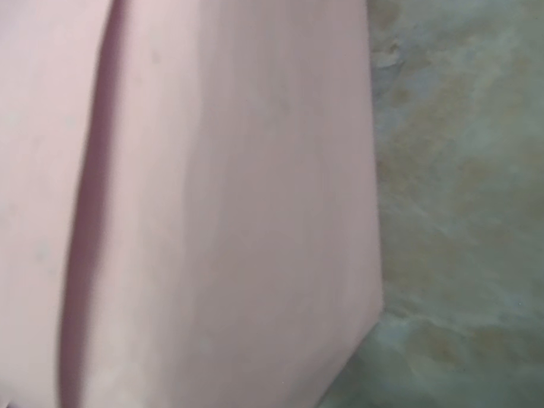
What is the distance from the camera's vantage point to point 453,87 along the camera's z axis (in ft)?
0.36

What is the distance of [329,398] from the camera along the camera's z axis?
4.62 inches

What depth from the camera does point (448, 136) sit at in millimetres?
109

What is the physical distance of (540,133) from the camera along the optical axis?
0.332 feet

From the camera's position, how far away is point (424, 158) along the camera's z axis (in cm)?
11.0

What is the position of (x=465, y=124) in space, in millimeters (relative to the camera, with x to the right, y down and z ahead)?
(45, -19, 107)

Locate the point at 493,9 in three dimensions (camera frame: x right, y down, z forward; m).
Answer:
(0.053, -0.045, 0.106)

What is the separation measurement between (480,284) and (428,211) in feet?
0.06

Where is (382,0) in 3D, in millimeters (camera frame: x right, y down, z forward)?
(30, -55, 117)

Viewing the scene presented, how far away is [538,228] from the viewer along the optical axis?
10.1 centimetres

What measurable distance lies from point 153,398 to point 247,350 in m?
0.01

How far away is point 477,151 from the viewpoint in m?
0.11

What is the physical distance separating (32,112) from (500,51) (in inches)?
4.14

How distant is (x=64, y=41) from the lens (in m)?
0.04

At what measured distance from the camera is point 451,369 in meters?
0.11

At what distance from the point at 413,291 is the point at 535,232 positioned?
1.10 inches
